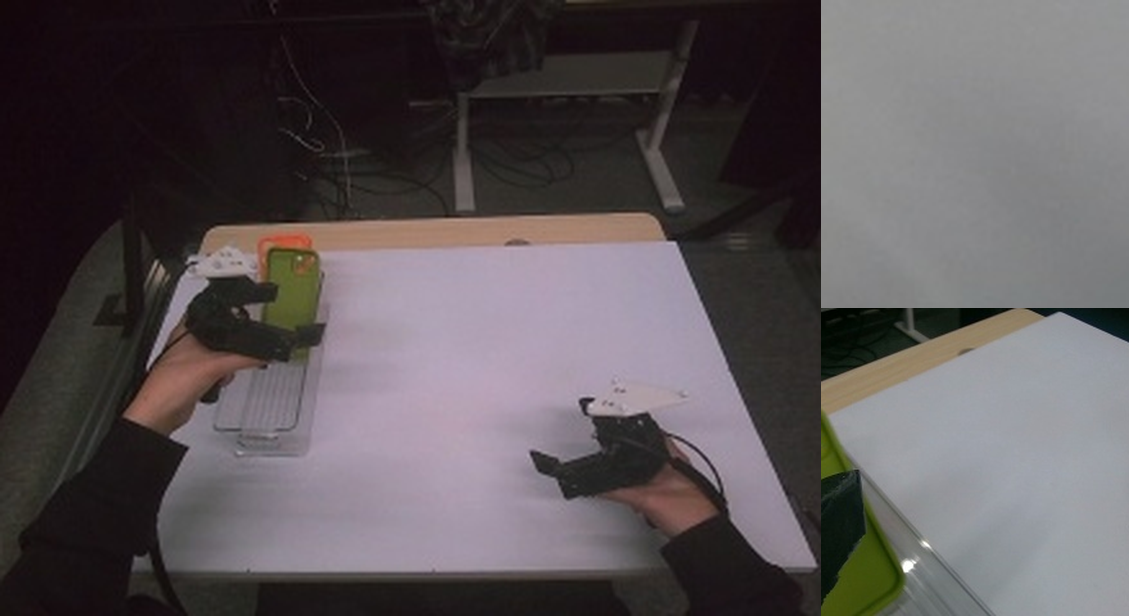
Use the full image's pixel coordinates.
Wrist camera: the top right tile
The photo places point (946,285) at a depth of 0.149 m.
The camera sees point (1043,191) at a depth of 0.162 m.
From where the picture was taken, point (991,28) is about 0.197 m away.
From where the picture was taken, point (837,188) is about 0.167 m away.
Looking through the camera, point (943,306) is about 0.146 m away.
